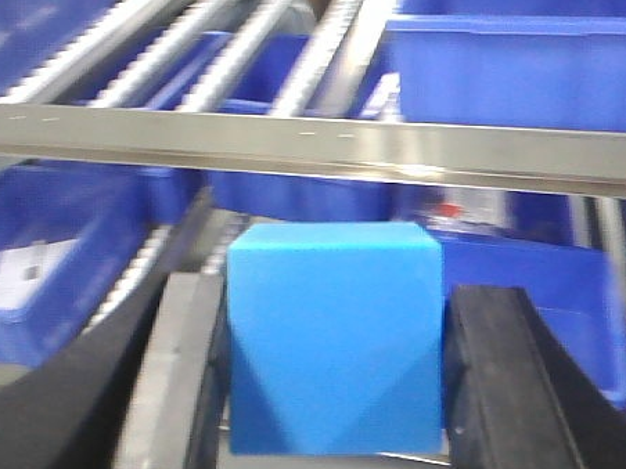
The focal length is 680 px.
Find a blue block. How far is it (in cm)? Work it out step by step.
Position in the image: (334, 303)
Endpoints: (233, 338), (441, 338)
Size in the image = 441 − 233 = 208 px
Physical size ≈ 3.4 cm
Depth = focal length × physical size ÷ size in the image = 680 × 3.4 ÷ 208 = 11.1 cm
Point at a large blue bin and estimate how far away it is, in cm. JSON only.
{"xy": [27, 206], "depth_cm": 155.0}
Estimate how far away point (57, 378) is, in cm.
8.4
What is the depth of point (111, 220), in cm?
137.5
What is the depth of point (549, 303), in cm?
126.8
